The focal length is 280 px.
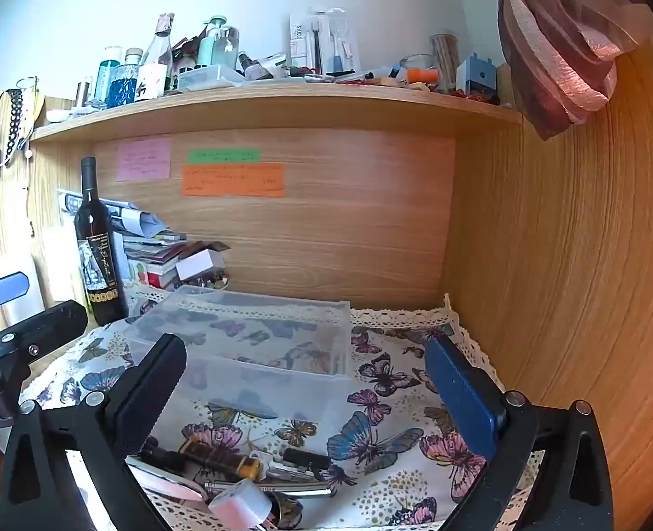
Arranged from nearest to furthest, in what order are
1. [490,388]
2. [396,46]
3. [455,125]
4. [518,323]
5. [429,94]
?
1. [490,388]
2. [429,94]
3. [518,323]
4. [455,125]
5. [396,46]

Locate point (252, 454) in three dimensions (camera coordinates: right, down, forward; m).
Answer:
(-0.065, 0.176, 0.214)

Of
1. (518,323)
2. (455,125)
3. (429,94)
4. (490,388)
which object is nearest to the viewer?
(490,388)

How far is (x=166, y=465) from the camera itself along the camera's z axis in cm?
17.3

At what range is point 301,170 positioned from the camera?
482 mm

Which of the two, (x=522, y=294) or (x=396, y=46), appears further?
(x=396, y=46)

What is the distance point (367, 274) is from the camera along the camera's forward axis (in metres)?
0.539

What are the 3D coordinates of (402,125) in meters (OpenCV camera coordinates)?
(0.122, -0.217, 0.396)

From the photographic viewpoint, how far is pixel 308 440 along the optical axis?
244 mm

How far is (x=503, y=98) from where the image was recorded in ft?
0.898

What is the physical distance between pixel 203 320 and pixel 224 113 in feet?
1.071

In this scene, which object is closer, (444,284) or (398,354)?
(398,354)

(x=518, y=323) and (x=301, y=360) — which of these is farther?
(x=301, y=360)

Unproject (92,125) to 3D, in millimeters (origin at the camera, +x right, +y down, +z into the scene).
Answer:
(-335, -204, 267)

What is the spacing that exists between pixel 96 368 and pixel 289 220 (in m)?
0.408

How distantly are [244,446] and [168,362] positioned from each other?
0.202 metres

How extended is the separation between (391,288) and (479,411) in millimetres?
488

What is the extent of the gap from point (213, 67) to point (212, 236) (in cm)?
35.4

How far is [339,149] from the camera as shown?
46.8 centimetres

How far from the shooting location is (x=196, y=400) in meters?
0.270

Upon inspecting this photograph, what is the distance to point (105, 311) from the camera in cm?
36.9

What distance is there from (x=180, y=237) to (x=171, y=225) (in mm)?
43

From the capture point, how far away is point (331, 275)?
1.776 ft
